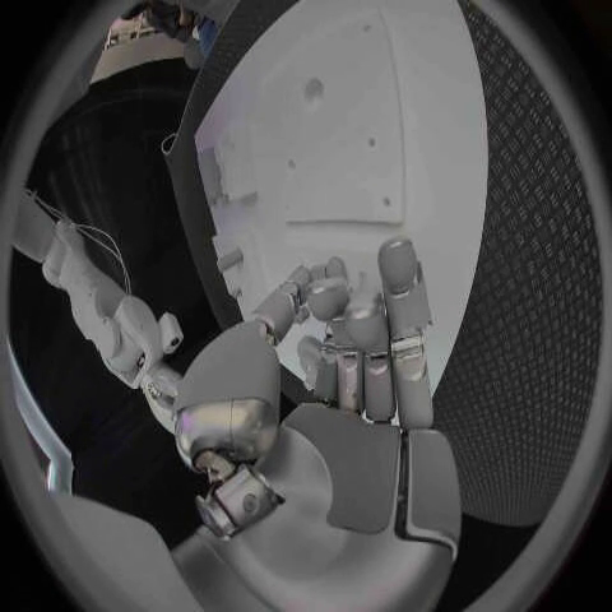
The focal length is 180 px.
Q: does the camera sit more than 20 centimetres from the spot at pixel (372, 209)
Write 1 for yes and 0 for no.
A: 0
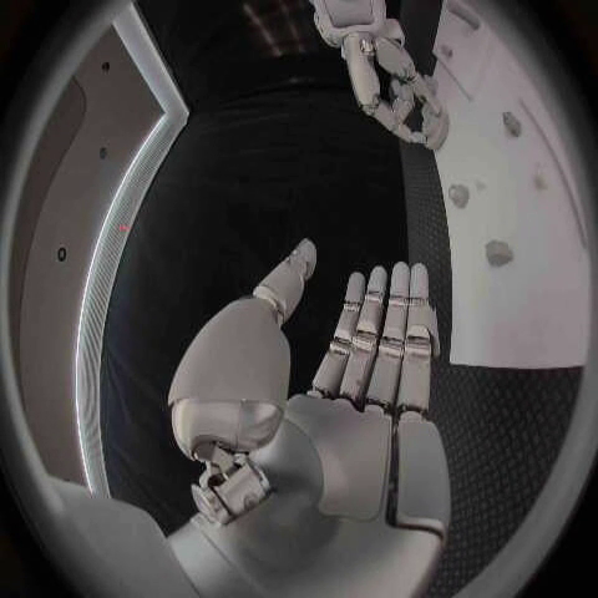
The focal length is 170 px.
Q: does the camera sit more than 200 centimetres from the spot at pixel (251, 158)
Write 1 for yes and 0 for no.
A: 0
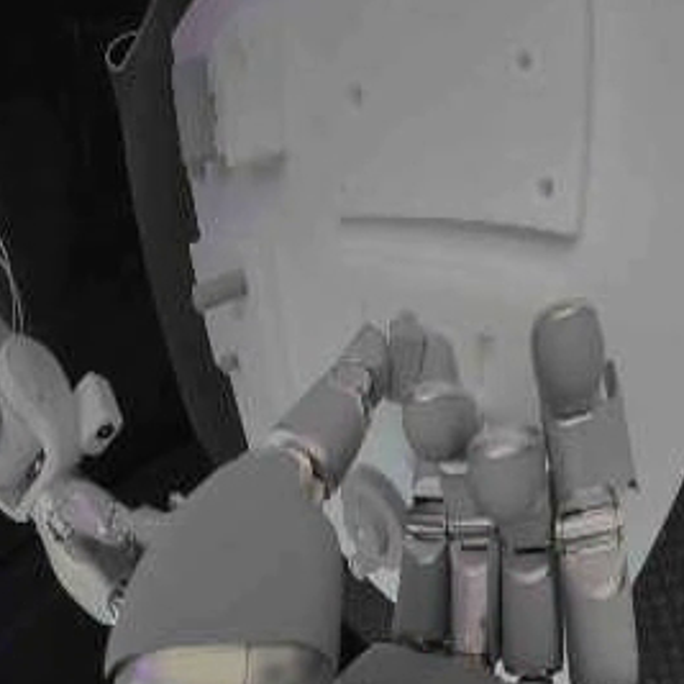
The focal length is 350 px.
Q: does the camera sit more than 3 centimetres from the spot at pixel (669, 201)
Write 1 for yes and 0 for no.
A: 1
